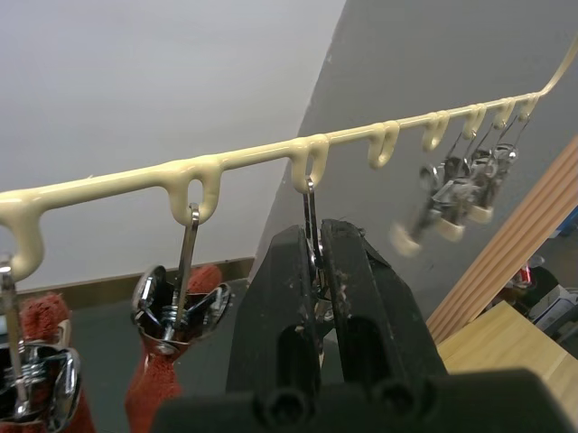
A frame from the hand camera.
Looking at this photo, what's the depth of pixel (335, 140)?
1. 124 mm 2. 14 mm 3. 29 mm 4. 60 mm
1.
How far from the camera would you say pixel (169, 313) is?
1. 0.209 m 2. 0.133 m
2.
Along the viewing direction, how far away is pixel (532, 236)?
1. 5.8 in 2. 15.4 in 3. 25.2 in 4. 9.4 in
2.
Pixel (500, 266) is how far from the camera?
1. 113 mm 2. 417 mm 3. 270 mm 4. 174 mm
2.
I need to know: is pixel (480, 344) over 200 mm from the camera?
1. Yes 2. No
1.
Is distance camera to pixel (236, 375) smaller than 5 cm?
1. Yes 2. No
2.
